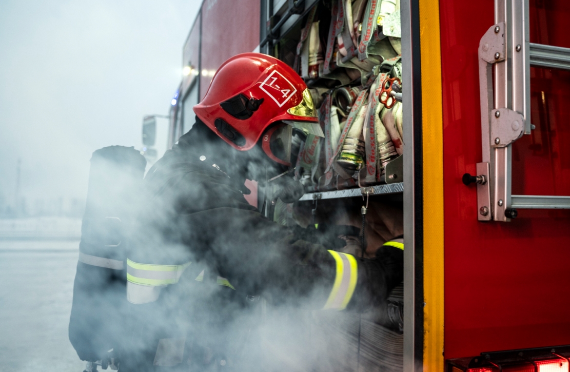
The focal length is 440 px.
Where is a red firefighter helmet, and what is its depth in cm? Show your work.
Position in the image: (257, 104)
Edges: (209, 87), (321, 130)
Apparent span = √((321 − 209)² + (130 − 87)²) = 120 px
True span ≈ 29.0 cm
Distance from the camera = focal length × true span / apparent span = 440 × 29.0 / 120 = 106.3 cm
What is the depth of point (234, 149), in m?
1.043
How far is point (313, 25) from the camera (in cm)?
138.0
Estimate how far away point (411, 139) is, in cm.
67.8
